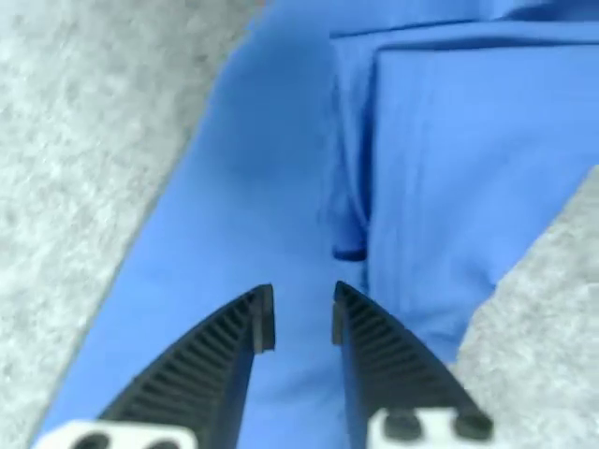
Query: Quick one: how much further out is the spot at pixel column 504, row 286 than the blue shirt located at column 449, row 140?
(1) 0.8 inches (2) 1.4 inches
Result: 2
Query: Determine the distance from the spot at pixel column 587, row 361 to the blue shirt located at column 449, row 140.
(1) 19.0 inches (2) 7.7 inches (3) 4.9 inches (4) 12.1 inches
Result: 3
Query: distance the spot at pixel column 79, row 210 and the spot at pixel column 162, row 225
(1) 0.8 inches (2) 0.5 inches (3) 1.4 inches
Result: 3
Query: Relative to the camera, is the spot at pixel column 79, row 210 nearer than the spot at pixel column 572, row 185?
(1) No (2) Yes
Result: 1
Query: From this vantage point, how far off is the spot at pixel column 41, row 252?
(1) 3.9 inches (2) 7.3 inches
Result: 2
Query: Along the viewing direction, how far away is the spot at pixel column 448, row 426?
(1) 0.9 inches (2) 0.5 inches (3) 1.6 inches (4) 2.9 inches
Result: 4
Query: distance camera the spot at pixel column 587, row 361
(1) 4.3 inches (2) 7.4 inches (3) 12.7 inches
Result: 2
